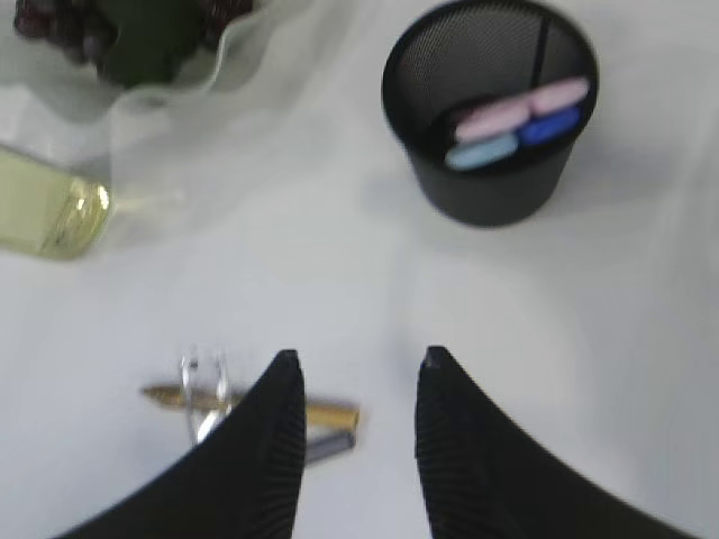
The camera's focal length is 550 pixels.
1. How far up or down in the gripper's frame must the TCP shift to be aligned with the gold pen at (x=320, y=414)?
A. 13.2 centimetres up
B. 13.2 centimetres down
B
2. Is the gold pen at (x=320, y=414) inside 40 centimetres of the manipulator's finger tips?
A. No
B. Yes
B
